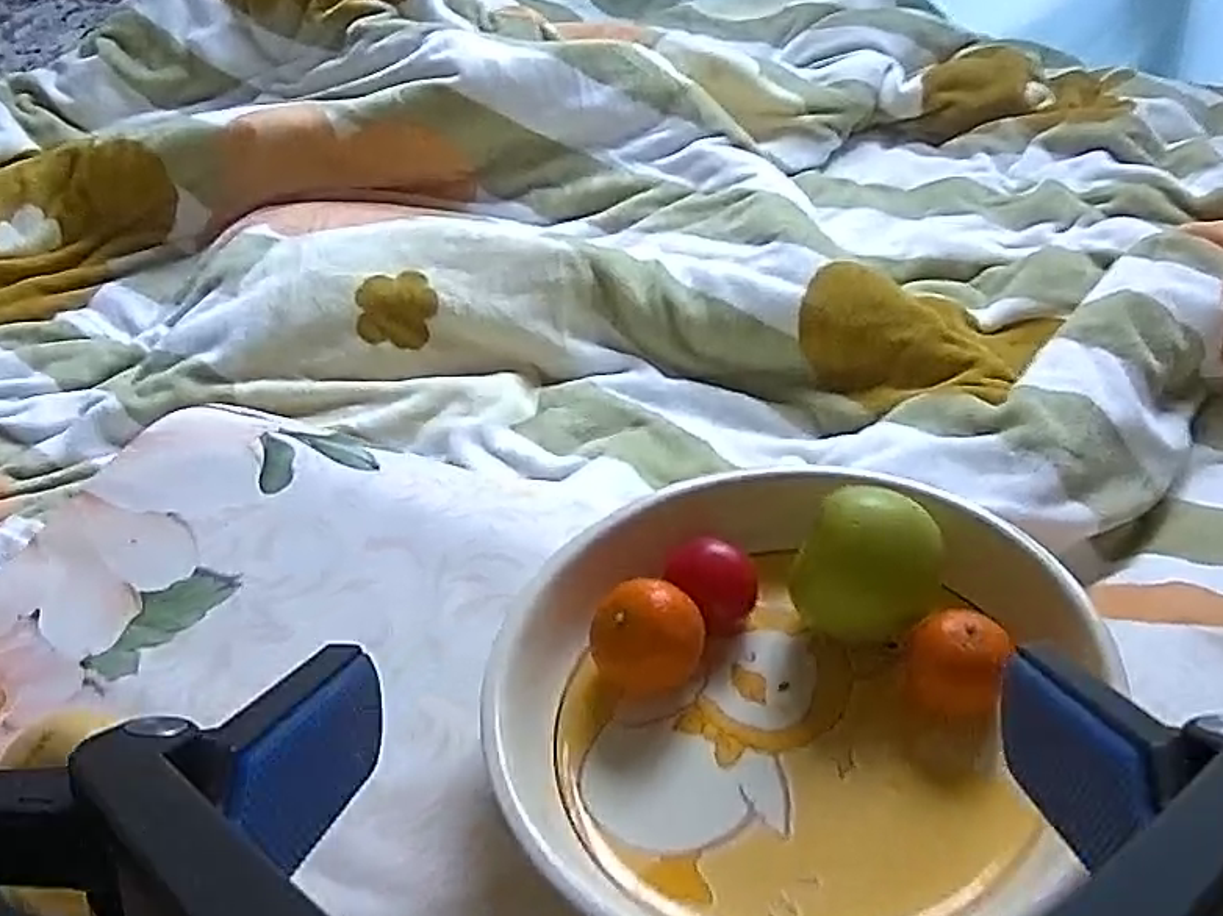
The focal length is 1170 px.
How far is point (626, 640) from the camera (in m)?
0.359
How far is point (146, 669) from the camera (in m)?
0.383
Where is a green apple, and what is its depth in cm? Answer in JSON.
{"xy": [871, 565], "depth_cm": 36.1}
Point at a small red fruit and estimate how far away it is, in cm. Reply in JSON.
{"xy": [718, 585], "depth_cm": 37.8}
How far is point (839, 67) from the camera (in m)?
1.124
